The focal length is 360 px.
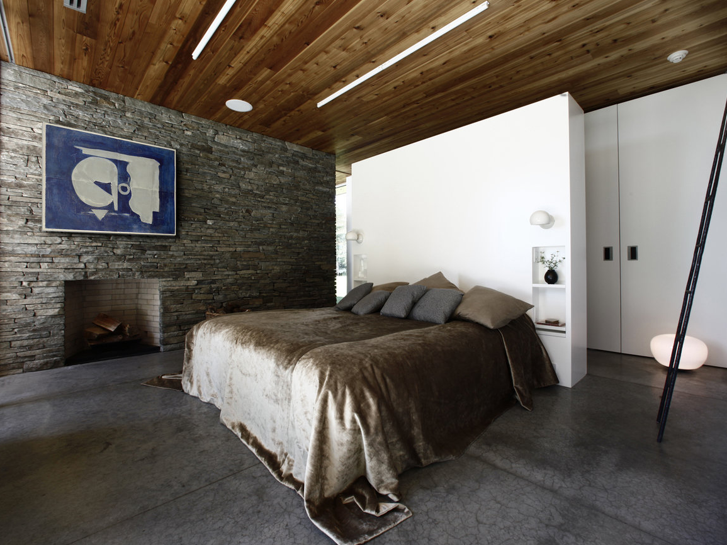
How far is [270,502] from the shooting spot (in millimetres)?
1635

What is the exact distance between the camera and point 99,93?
13.0 feet

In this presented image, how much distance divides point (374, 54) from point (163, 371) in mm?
3597

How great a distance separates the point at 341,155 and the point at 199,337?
436cm

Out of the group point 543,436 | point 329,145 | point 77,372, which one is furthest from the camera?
point 329,145

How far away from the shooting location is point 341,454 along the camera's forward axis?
161cm

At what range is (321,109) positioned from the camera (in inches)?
175

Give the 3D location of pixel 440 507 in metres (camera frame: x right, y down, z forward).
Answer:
(0.33, 1.01, 1.57)

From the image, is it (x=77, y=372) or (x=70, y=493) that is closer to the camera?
(x=70, y=493)

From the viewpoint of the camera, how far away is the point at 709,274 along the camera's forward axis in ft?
11.5

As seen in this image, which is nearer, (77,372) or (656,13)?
(656,13)

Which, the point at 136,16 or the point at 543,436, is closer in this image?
the point at 543,436

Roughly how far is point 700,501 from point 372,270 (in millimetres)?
3634

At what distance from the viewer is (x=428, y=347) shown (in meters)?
2.15

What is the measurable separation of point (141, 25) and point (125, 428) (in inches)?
117

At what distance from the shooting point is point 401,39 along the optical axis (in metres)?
3.03

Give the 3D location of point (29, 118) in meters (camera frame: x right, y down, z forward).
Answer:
(-3.23, -1.50, 3.64)

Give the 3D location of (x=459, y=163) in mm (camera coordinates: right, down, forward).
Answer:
(1013, -1137, 3767)

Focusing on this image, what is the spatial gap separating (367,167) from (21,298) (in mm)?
3887

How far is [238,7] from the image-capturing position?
268 centimetres

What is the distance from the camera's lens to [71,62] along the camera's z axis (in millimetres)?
3475

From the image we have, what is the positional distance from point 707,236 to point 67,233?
21.3 feet

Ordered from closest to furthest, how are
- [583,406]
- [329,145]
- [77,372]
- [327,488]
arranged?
[327,488], [583,406], [77,372], [329,145]
